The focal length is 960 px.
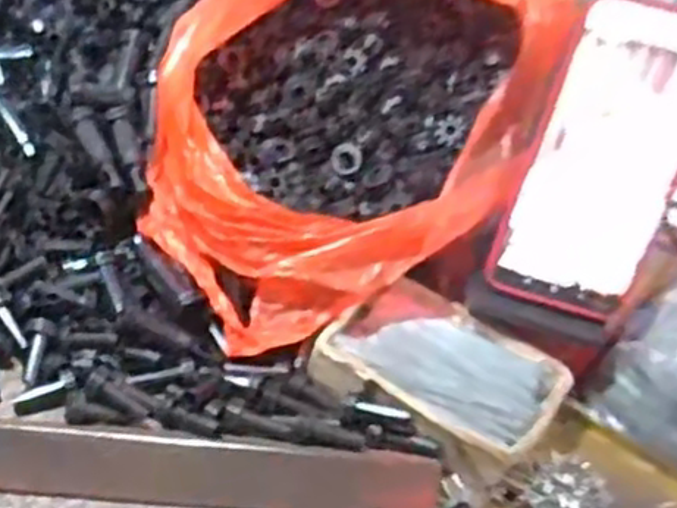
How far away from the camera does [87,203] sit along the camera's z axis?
24.37 inches

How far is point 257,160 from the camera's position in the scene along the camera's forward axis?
62.6 centimetres

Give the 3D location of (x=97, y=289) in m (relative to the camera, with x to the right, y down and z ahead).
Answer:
(-0.151, 0.022, 0.585)

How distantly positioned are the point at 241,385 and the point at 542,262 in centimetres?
18.4

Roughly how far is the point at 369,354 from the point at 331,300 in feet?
0.13

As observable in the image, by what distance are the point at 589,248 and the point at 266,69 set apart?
233mm

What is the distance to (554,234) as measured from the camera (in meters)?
0.59

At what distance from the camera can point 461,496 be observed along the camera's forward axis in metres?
0.55

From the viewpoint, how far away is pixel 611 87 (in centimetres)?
58.2

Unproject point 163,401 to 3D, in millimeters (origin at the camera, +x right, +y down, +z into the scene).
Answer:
(-102, 84, 539)

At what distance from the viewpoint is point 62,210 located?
0.61 m

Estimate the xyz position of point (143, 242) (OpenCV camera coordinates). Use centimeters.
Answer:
(-12.5, -0.7, 60.2)

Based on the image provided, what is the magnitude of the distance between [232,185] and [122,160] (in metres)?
0.10

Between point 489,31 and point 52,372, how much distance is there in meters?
0.35

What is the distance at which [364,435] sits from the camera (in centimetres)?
54.4

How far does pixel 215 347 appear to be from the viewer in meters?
0.58

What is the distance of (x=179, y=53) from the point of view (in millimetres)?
621
